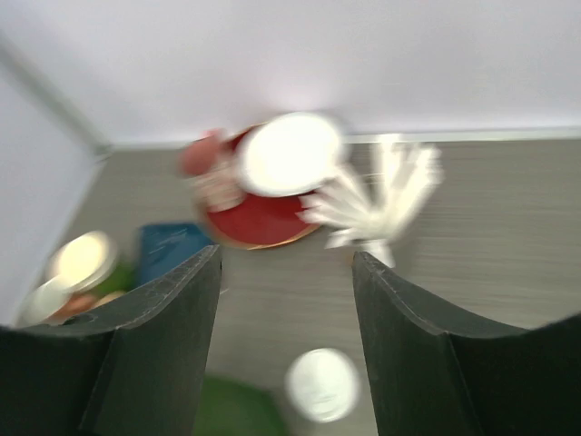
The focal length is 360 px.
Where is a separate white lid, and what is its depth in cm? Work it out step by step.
Location: (289, 154)
Edges: (240, 175), (342, 134)
Apparent size = √((342 - 240)² + (175 - 134)²) = 110 px
Actual size ≈ 20.5 cm
Depth = focal length · actual size / apparent size = 360 · 20.5 / 110 = 67.1 cm
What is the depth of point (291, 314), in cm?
55.7
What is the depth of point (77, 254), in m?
0.57
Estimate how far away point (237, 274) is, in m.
0.62
